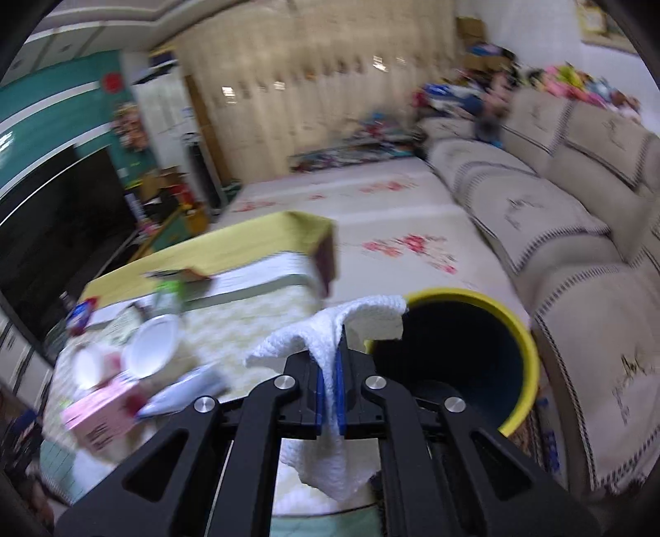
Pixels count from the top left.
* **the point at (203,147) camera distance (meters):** 2.10
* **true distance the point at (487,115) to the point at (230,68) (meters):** 2.56
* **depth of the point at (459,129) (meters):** 1.53
